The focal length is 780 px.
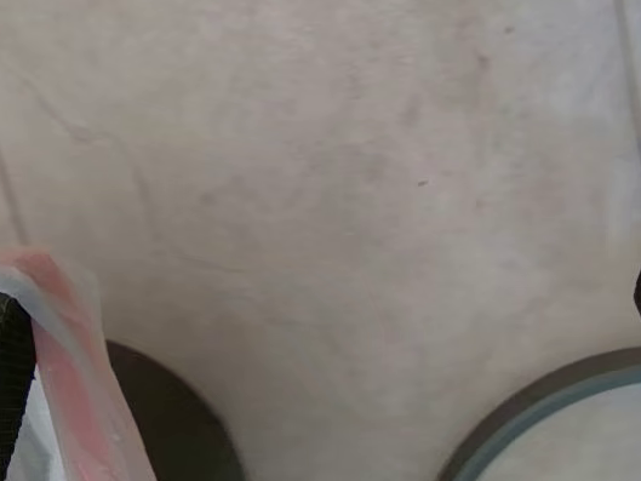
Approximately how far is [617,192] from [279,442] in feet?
0.669

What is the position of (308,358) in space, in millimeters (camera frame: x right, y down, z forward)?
(-7, 59, 386)

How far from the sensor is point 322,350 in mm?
385

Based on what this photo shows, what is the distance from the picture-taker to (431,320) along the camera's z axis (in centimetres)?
38.0

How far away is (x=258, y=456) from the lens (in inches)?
15.55

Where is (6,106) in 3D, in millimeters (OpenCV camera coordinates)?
(-153, -64, 374)

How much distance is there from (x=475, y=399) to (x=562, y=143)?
0.129 m

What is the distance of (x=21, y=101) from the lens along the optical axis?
0.373m

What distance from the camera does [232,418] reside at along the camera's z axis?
0.393 meters

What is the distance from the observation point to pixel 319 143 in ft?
1.210

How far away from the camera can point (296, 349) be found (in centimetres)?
38.5

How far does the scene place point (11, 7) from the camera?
0.365 meters

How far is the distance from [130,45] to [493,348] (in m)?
0.225

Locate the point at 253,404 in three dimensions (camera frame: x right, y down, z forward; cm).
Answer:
(-3.5, 8.4, 39.1)

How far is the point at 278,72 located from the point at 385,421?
17.8 cm

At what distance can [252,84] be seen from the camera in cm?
36.6

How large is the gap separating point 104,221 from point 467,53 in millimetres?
188

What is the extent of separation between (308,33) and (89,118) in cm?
11.1
